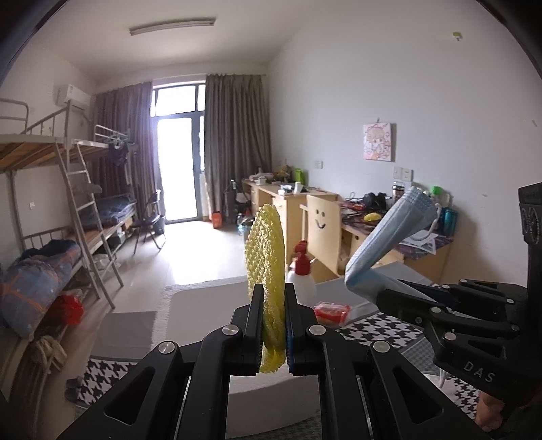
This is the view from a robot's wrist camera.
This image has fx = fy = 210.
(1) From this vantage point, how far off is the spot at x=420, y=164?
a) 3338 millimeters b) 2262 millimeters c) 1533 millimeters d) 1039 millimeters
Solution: d
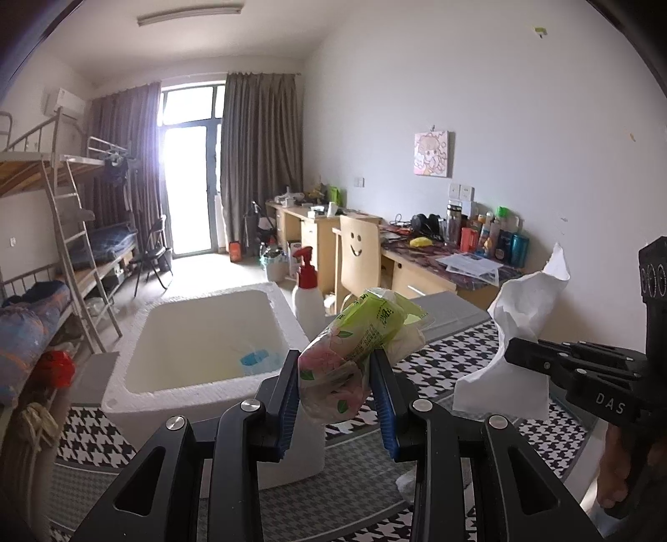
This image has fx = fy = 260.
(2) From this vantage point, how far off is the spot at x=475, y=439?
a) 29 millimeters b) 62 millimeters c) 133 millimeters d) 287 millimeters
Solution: b
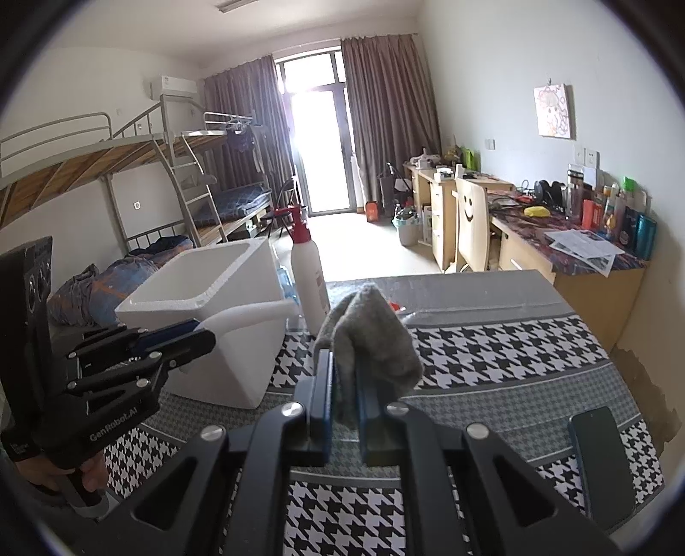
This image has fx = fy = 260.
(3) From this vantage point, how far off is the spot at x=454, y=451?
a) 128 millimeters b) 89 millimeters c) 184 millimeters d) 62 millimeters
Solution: d
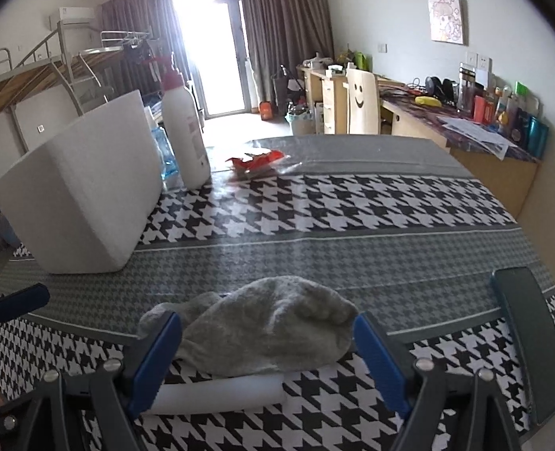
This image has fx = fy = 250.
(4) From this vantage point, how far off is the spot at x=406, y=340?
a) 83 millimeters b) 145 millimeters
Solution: b
